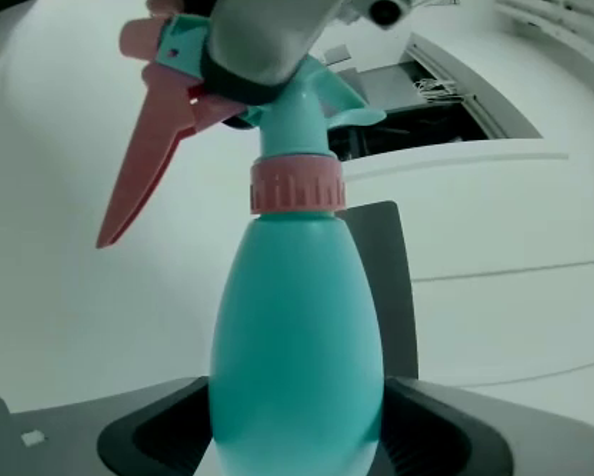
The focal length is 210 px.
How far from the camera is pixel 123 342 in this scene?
16.2 cm

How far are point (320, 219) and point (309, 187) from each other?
12 millimetres

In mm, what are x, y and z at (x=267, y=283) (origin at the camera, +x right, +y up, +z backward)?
(-10, -16, -72)

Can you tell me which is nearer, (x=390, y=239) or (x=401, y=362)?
(x=401, y=362)

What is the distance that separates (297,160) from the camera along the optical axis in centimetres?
7.6

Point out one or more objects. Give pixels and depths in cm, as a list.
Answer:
- pink collar (297,182): 7.6 cm

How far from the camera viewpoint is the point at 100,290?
0.155 metres

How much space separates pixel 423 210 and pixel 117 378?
87.8 cm

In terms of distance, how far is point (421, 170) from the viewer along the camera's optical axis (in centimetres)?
80.4

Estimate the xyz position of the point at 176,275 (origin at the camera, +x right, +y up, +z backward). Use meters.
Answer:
(-0.147, -0.043, -0.238)

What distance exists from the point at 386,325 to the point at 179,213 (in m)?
0.352

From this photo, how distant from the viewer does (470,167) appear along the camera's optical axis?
721 mm

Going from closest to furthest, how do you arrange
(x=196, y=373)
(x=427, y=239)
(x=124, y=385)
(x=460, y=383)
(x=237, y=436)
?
(x=237, y=436)
(x=124, y=385)
(x=196, y=373)
(x=460, y=383)
(x=427, y=239)

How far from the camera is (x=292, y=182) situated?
0.076 metres

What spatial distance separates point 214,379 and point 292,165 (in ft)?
0.302

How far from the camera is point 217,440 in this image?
0.233 feet

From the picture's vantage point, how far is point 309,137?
0.079 metres

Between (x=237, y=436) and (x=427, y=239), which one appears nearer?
(x=237, y=436)
